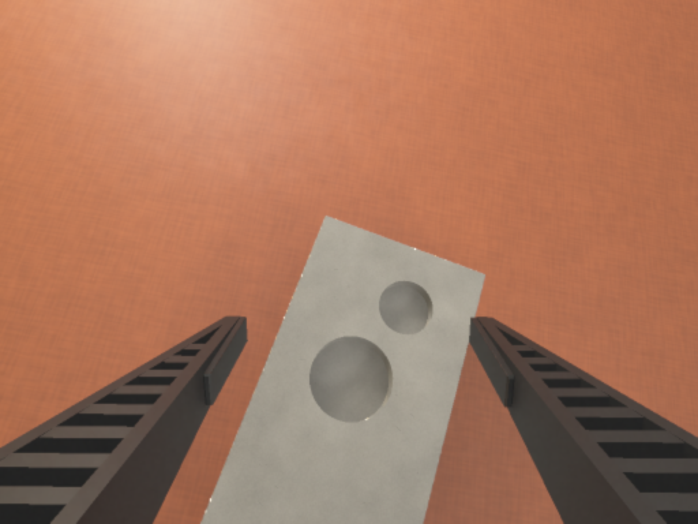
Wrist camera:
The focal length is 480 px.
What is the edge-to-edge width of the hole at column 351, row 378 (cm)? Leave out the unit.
4.2

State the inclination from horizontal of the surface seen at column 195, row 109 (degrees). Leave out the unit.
0

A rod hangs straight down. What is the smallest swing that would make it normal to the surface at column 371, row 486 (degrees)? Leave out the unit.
0

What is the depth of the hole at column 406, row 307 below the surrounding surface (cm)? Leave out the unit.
0.9

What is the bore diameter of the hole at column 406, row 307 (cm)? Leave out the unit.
2.9

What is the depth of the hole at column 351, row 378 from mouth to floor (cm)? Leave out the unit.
1.1

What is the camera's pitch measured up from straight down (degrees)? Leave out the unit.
21

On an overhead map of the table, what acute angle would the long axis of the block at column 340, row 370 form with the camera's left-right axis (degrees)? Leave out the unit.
71

